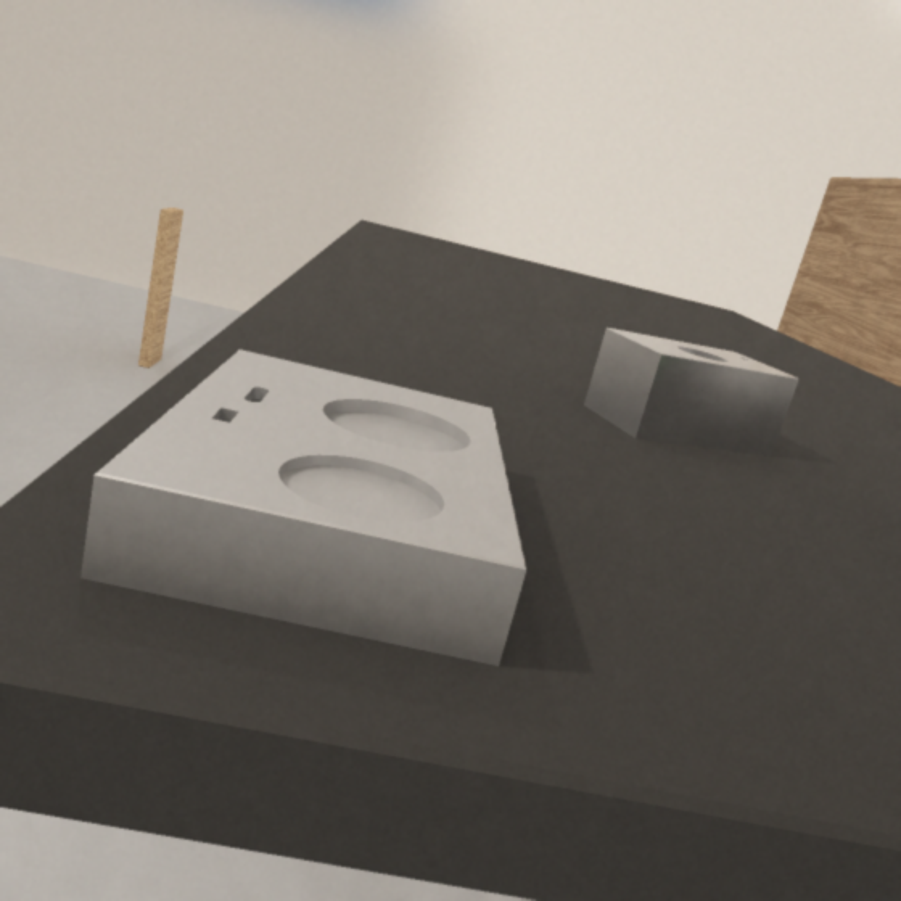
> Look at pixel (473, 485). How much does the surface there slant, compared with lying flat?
about 0°
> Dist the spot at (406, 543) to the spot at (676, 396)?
about 11.2 in
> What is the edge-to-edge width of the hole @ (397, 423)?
about 1.8 in
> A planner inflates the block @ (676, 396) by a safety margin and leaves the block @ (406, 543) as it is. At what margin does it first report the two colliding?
about 5.5 in
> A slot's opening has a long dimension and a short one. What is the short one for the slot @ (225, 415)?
about 0.2 in
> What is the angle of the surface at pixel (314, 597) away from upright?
about 0°
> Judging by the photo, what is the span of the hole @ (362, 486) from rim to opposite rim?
about 1.6 in
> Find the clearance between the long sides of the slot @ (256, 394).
about 0.2 in
